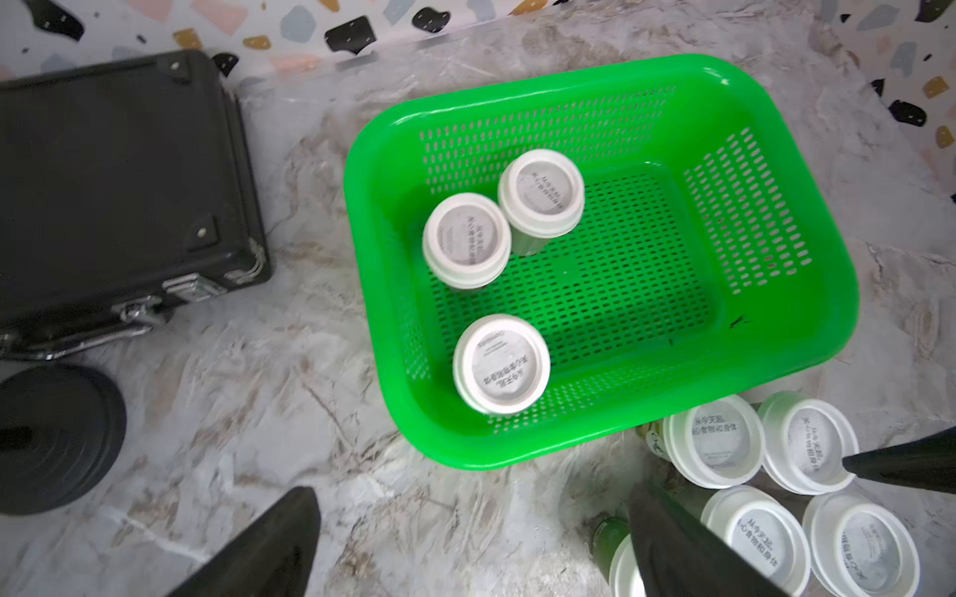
Operator: Gripper-frame vertical error to the black case @ (114, 171)?
Robot: 59 mm up in the wrist view.
Operator: sideways move needed to align with the black case @ (114, 171)?
Robot: About 293 mm to the left.
Operator: how far is the black case @ (114, 171) in front of gripper along the direction its pointing
Robot: 230 mm.
